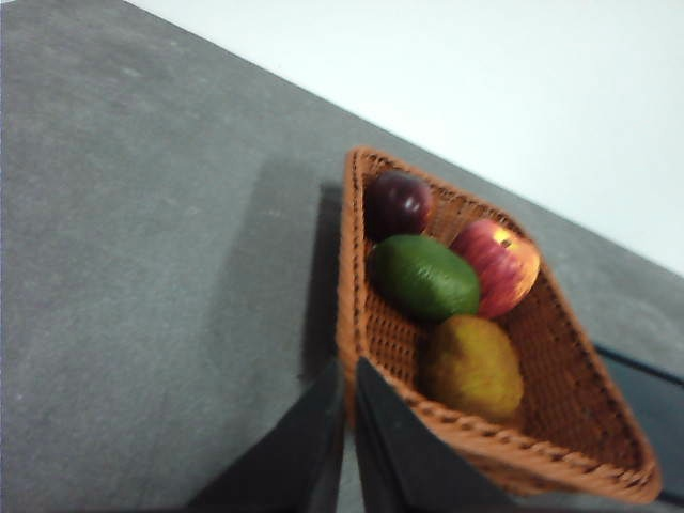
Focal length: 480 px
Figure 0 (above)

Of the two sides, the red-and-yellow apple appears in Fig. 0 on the right.
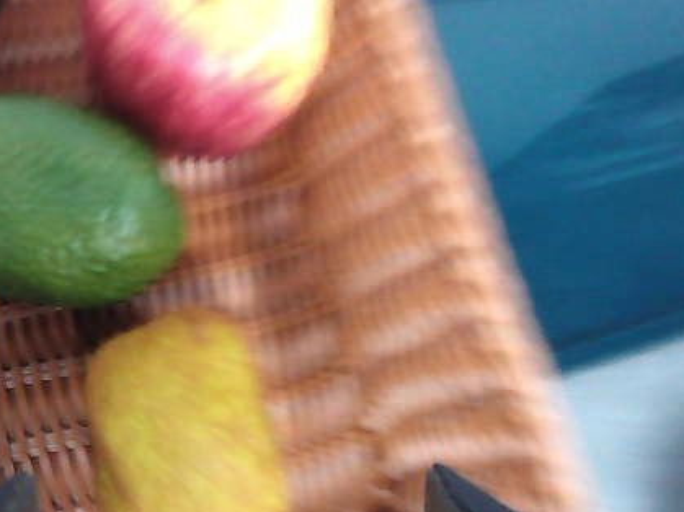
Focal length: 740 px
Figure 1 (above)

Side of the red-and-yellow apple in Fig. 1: left.
